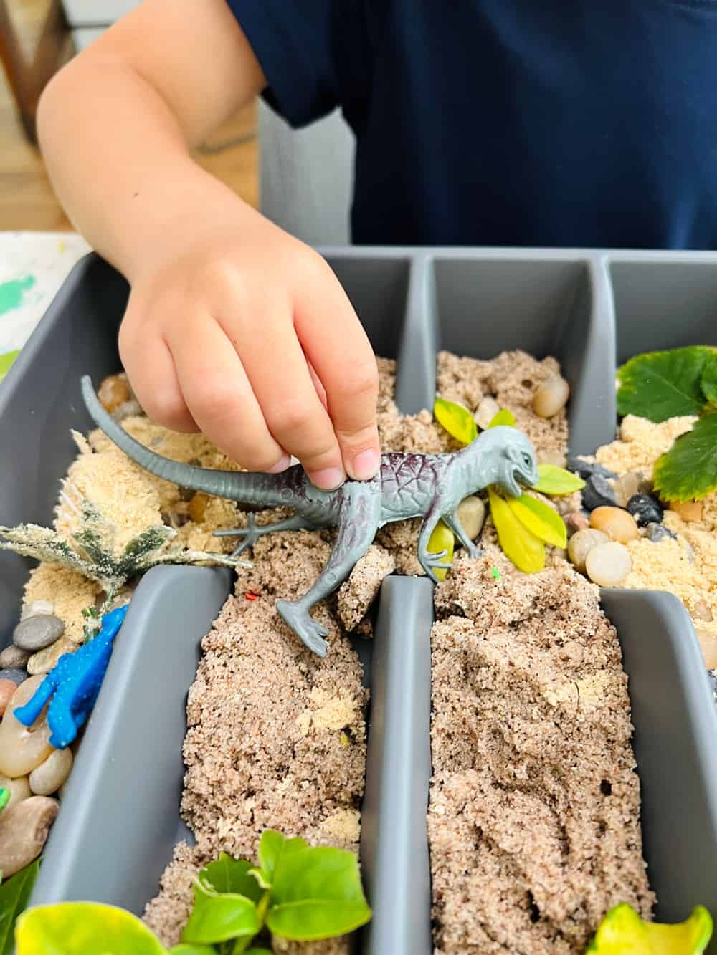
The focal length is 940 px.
Question: Which has the lower depth value, the leafy sprig seen at (509, 512) or the blue toy dinosaur seen at (74, 685)?
Answer: the blue toy dinosaur

Question: Longest side of the gray dinosaur figurine — how long? I need it in inches. Round it.
Answer: 5 inches

Question: In the real world, how wide is the leafy sprig seen at (509, 512)? I need it in inches. Round it.
Answer: 2 inches

Question: Estimate how far the leafy sprig seen at (509, 512) lies from the gray dinosaur figurine seen at (350, 501) in the physical scene. I need it in inches. Round it.
Answer: 2 inches

Question: What's the range from the camera to the gray dinosaur figurine? I need it in inches. Round it.
Answer: 11 inches

